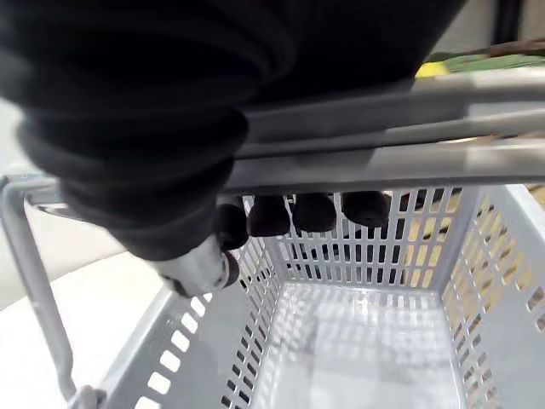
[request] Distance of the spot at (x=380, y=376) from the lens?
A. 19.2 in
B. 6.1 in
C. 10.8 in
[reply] C.
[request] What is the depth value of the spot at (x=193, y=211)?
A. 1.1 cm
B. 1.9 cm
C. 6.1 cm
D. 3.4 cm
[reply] C.
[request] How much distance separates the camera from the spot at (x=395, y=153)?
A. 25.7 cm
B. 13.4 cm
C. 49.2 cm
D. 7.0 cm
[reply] D.
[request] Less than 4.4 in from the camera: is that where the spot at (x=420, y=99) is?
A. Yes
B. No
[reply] A.
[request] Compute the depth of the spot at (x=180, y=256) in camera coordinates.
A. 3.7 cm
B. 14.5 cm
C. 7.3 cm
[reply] C.
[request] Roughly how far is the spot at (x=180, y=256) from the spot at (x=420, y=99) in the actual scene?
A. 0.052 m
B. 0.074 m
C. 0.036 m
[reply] B.
